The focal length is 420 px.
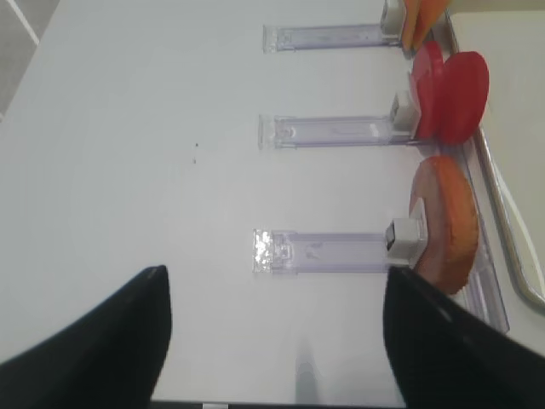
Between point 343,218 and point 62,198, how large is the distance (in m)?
0.261

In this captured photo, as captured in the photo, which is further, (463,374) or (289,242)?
(289,242)

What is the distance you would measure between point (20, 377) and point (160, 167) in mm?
347

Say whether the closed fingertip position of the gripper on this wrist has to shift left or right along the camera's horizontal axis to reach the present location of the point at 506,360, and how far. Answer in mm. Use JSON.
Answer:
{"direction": "right", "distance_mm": 38}

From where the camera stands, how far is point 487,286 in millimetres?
322

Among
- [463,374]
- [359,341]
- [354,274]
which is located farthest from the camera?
[354,274]

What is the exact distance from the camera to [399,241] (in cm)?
30.4

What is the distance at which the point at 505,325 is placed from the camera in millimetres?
308

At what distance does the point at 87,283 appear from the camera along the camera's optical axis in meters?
0.348

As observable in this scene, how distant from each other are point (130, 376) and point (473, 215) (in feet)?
0.724

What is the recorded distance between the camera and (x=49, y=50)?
50.8 cm

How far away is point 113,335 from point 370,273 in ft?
0.907

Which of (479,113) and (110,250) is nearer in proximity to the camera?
(479,113)

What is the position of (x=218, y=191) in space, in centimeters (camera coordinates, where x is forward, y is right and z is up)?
(38.5, -5.1, -0.5)

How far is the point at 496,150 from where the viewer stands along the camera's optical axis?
38.5 cm

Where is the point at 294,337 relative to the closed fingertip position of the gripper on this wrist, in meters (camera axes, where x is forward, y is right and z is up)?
(0.194, 0.015, -0.087)

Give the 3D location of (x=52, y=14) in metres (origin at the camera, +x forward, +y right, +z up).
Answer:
(0.547, -0.288, 0.222)

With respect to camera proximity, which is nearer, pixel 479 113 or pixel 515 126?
pixel 479 113

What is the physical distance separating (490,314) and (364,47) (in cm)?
30.1

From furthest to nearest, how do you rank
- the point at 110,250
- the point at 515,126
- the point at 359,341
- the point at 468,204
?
the point at 515,126 > the point at 110,250 > the point at 359,341 > the point at 468,204

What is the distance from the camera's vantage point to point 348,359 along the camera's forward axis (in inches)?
11.99

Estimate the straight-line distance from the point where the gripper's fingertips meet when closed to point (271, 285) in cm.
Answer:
22.2

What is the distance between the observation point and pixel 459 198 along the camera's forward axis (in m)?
0.257

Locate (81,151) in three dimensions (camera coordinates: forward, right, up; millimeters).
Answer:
(422, -193, 34)

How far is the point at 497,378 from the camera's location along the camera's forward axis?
6.5 cm

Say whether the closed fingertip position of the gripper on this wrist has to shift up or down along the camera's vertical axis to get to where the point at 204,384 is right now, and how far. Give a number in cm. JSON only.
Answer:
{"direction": "down", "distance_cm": 11.6}

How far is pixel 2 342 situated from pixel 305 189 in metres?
0.273
